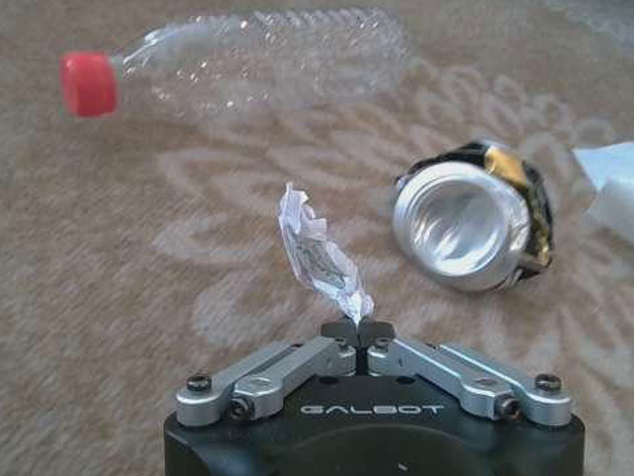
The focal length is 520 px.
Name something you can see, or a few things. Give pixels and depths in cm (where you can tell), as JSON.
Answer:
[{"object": "red cap", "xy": [89, 84], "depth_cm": 25.1}, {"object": "small shiny wrapper scrap", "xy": [318, 249]}, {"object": "crushed shiny can", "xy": [475, 214], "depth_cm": 24.8}]

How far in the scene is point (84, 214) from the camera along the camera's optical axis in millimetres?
242

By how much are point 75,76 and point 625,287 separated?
32.2 centimetres

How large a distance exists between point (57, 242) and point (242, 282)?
82mm

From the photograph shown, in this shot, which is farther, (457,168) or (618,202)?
(618,202)

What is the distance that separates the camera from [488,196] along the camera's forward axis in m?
0.247

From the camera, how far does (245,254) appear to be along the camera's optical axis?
249 millimetres

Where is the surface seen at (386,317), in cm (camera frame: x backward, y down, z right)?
(-24.3, 3.6, 3.2)

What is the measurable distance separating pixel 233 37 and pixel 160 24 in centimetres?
12.8

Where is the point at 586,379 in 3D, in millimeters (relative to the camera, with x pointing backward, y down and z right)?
(-247, 67, 128)

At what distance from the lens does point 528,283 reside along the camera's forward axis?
28.5 centimetres

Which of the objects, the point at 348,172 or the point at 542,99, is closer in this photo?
the point at 348,172

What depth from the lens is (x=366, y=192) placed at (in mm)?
307

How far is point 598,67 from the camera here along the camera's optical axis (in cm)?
57.6

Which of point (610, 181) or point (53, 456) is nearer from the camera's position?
point (53, 456)

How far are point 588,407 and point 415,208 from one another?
120 mm

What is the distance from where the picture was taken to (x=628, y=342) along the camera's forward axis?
0.271 metres

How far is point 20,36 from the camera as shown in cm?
33.2
